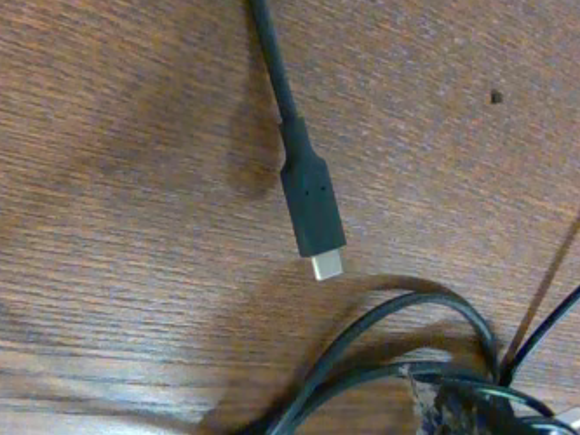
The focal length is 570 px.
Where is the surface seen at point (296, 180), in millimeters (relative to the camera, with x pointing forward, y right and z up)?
(154, 1, 10)

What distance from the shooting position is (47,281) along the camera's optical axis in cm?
13.4

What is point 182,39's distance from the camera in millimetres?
133

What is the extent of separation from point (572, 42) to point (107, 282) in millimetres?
157

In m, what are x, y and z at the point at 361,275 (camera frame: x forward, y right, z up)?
(0.178, 0.021, -0.018)

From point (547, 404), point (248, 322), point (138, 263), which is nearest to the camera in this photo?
point (138, 263)

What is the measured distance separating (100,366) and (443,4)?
0.448ft

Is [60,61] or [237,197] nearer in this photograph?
[60,61]

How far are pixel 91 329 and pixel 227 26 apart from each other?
8.5 cm

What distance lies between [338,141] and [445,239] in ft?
0.172

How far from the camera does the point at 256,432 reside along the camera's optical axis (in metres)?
0.177

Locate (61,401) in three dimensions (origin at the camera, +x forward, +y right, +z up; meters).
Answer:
(0.144, -0.061, -0.050)

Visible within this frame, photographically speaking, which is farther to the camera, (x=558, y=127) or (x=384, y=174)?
(x=558, y=127)

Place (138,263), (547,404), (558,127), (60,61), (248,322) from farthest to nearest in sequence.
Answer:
(547,404) → (558,127) → (248,322) → (138,263) → (60,61)

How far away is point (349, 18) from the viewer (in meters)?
0.151

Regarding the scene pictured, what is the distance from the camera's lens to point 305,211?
0.155 meters

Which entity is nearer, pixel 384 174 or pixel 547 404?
pixel 384 174

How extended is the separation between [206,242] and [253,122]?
34 mm

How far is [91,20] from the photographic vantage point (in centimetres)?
12.2

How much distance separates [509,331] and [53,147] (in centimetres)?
16.8

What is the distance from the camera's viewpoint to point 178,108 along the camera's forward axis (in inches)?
5.39

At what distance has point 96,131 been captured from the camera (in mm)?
129

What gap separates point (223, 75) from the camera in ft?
0.459
